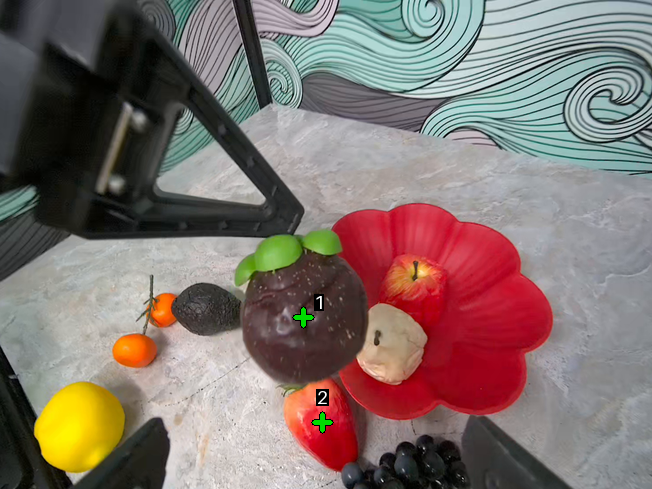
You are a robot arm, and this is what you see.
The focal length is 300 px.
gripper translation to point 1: 0.3 cm left, 1.9 cm up and 3.0 cm forward
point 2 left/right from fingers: 0.8 cm right
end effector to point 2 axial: 10.5 cm
